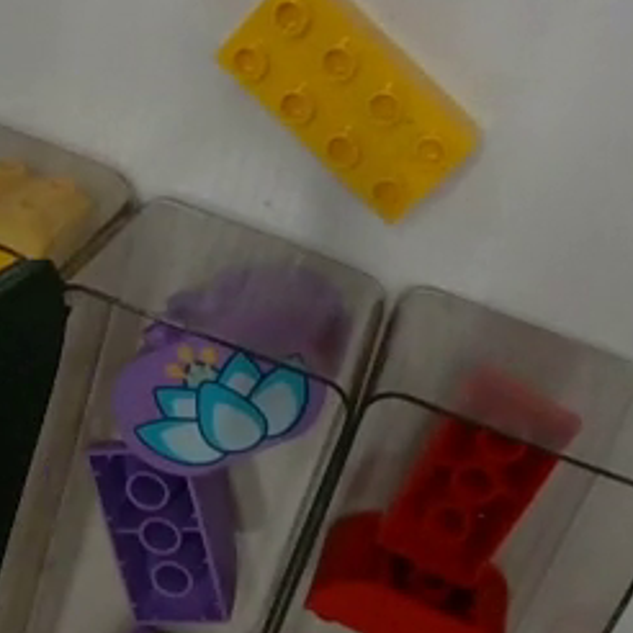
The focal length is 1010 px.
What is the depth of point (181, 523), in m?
0.298
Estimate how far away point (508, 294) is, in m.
0.283
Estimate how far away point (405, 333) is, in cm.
26.2
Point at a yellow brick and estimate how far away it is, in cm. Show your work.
Pixel: (317, 65)
Opposite edges: (259, 7), (438, 181)
Size in pixels = sqrt((438 - 259)**2 + (181 - 7)**2) = 250 px
True size ~ 6.2 cm
Depth = focal length * true size / size in pixels = 1010 * 6.2 / 250 = 25.0 cm
